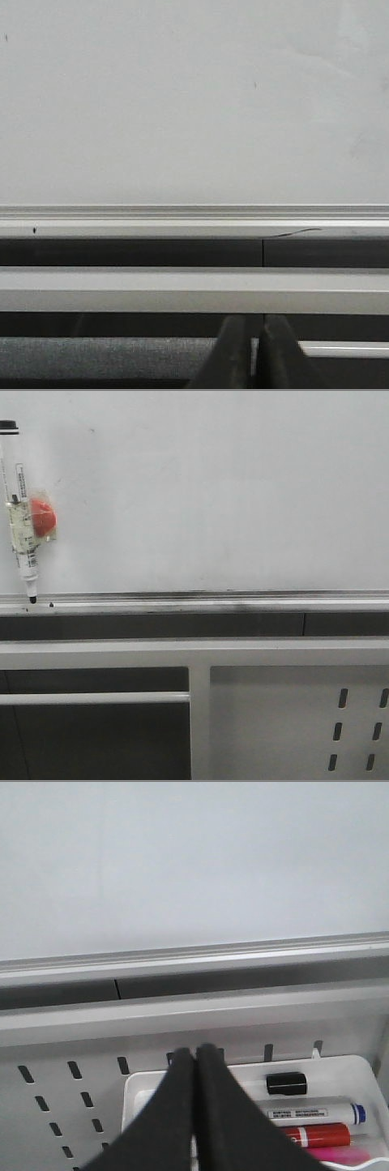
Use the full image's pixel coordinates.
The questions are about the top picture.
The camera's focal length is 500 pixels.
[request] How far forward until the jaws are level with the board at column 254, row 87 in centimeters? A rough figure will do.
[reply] 13 centimeters
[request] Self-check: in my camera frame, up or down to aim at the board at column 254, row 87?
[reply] Up
